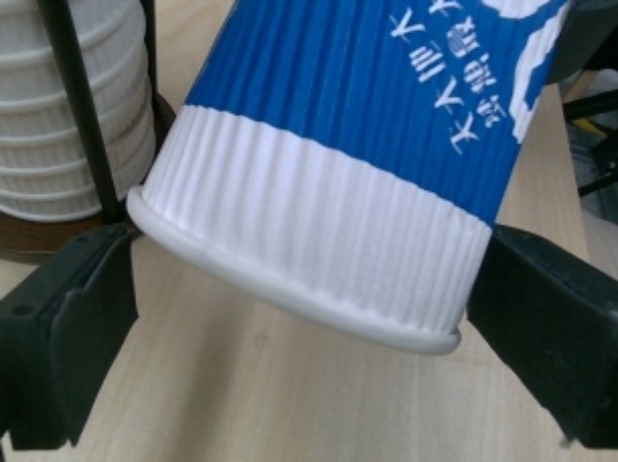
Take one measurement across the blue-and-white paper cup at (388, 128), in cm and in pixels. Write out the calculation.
Actual size ≈ 5.6 cm
Edge pixels: (204, 67), (510, 169)
Size in the image = √((510 − 204)² + (169 − 67)²) = 323 px
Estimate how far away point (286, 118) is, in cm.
6.8
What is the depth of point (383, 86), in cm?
6.6
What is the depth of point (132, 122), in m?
0.162
